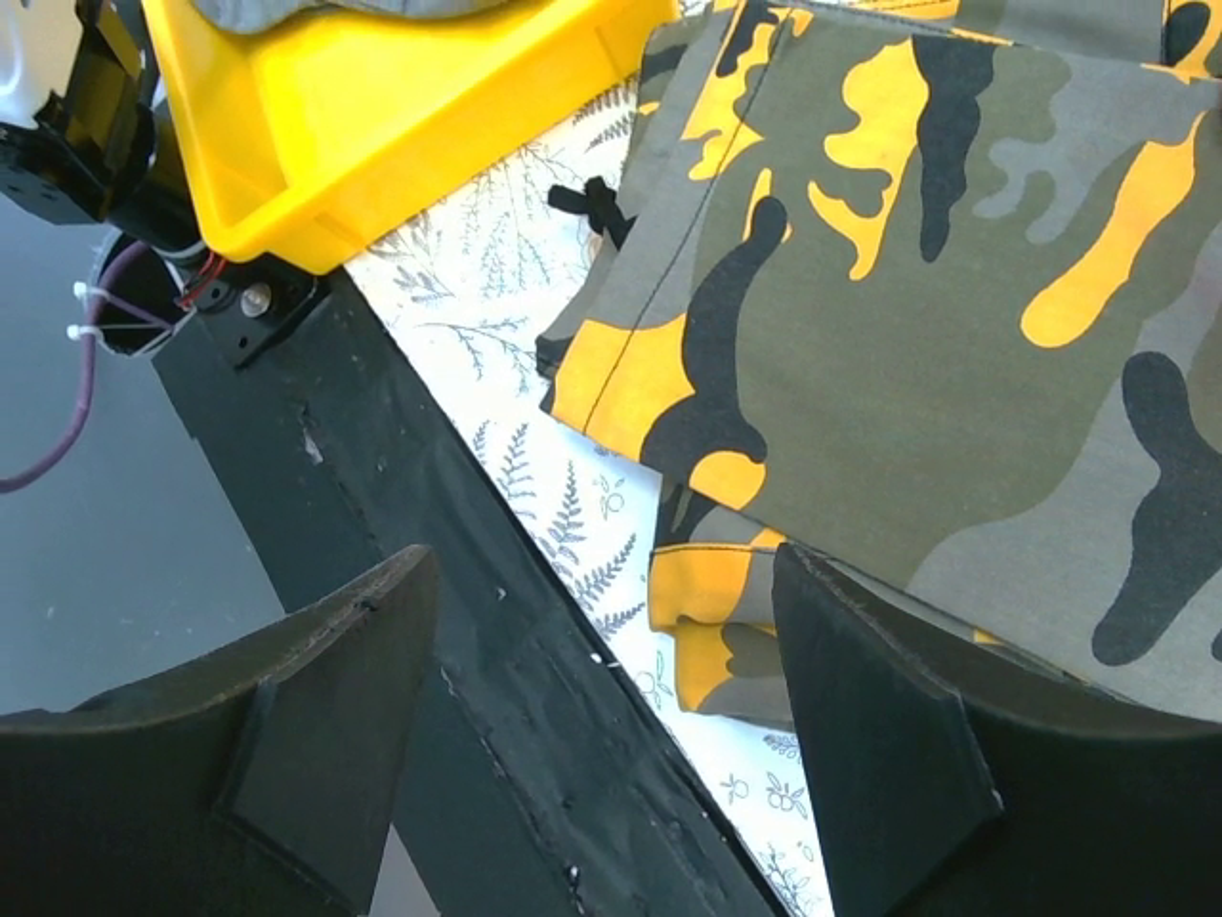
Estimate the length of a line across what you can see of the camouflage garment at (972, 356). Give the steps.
Physical size ≈ 18.8 cm
Edge pixels: (871, 578), (1108, 60)
Apparent size = sqrt((1108 - 871)^2 + (578 - 60)^2) = 570 px
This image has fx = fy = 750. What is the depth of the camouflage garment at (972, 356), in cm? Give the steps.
Depth = focal length * physical size / apparent size = 750 * 18.8 / 570 = 24.7 cm
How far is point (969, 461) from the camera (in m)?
0.24
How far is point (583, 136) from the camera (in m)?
0.35
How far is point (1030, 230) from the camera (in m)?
0.24
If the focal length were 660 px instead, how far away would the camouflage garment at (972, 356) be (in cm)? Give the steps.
Depth = focal length * physical size / apparent size = 660 * 18.8 / 570 = 21.8 cm
